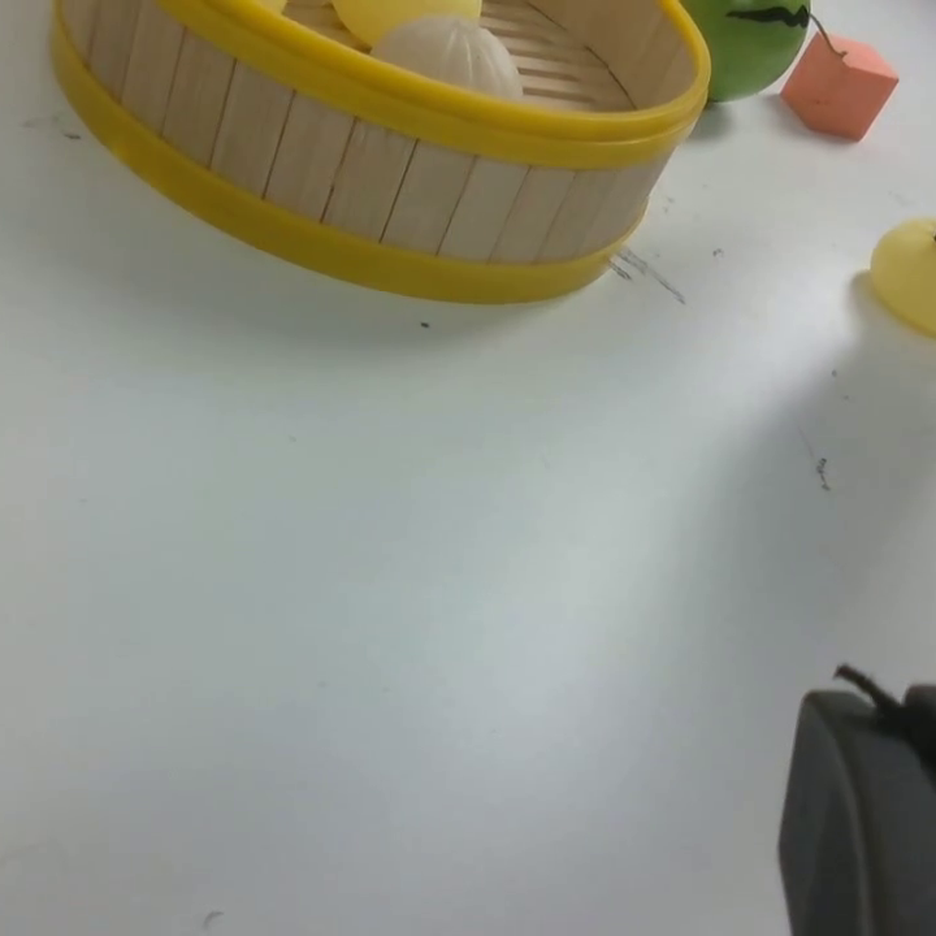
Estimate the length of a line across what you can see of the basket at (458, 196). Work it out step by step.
Real size ≈ 18.1 cm
Edge pixels: (113, 151), (672, 151)
Size in pixels = 672 - 113 = 559 px
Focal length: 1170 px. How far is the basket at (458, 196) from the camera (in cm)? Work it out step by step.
Depth = focal length * real size / size in pixels = 1170 * 18.1 / 559 = 37.9 cm
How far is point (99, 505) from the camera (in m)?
0.27
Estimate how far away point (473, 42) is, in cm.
36.7
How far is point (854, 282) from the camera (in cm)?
51.3
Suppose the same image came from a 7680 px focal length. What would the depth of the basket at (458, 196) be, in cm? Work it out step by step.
Depth = focal length * real size / size in pixels = 7680 * 18.1 / 559 = 248.7 cm
